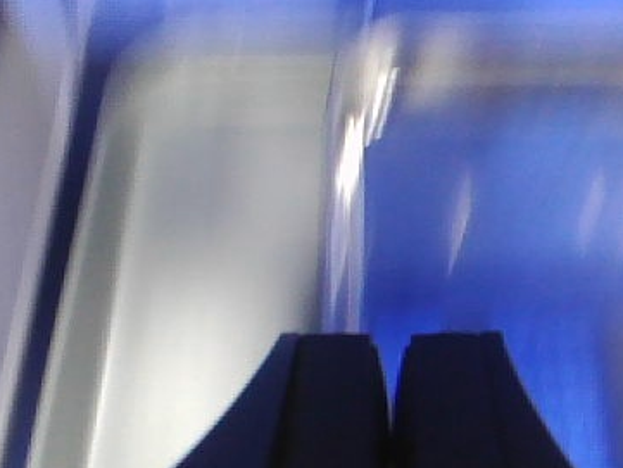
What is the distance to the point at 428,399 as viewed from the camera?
10.1 cm

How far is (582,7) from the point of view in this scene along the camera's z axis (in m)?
0.304

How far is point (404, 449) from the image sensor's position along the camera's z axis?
9.4cm

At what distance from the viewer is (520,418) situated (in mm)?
96

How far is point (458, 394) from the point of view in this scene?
3.97 inches

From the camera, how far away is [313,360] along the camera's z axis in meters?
0.111

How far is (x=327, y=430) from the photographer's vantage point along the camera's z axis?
99 mm

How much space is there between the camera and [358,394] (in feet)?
0.342

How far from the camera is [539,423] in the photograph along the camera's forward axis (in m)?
0.096
